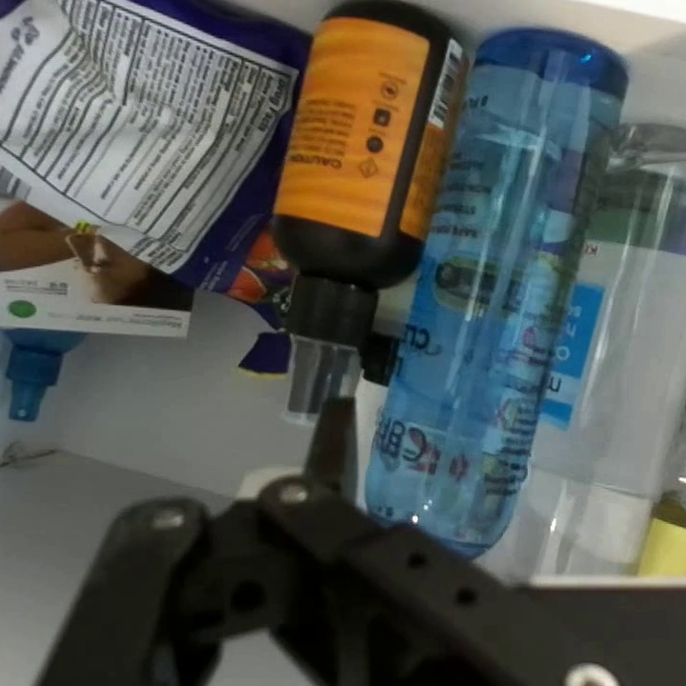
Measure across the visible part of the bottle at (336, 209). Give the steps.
True size ≈ 4.4 cm
Endpoints: (278, 196), (426, 229)
Size in pixels = √((426 − 278)² + (229 − 196)²) = 152 px
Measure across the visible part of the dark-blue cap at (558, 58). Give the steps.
True size ≈ 4.2 cm
Endpoints: (484, 41), (627, 74)
Size in pixels = √((627 − 484)² + (74 − 41)²) = 147 px
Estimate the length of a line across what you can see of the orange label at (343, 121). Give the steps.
True size ≈ 3.3 cm
Endpoints: (298, 111), (406, 137)
Size in pixels = √((406 − 298)² + (137 − 111)²) = 111 px
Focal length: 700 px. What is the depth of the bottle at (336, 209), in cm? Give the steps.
Depth = focal length × true size ÷ size in pixels = 700 × 4.4 ÷ 152 = 20.3 cm
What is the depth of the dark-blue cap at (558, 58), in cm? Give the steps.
Depth = focal length × true size ÷ size in pixels = 700 × 4.2 ÷ 147 = 20.0 cm
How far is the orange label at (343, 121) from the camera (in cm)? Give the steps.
Depth = focal length × true size ÷ size in pixels = 700 × 3.3 ÷ 111 = 20.8 cm
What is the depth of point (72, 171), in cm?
26.7
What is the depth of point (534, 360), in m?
0.201
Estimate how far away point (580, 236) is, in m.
0.206
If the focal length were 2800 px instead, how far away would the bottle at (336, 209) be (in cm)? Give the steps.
Depth = focal length × true size ÷ size in pixels = 2800 × 4.4 ÷ 152 = 81.1 cm
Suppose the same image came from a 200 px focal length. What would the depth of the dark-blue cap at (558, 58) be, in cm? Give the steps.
Depth = focal length × true size ÷ size in pixels = 200 × 4.2 ÷ 147 = 5.7 cm
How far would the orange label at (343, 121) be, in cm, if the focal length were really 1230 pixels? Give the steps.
Depth = focal length × true size ÷ size in pixels = 1230 × 3.3 ÷ 111 = 36.6 cm
